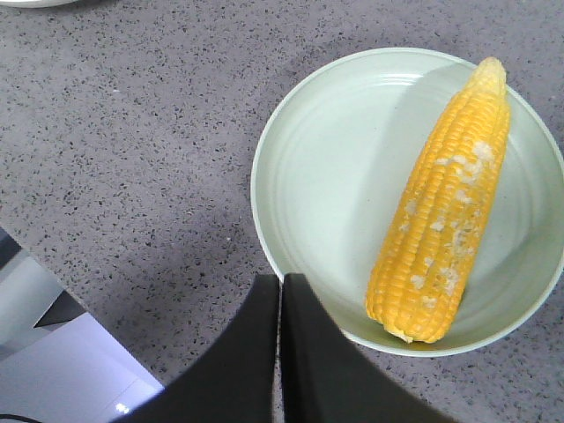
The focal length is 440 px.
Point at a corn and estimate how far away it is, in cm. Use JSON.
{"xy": [421, 269], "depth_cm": 22.0}
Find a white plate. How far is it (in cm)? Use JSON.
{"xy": [341, 141], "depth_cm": 29.4}
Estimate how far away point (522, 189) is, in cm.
28.4
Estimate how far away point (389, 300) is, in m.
0.22
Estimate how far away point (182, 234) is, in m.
0.28
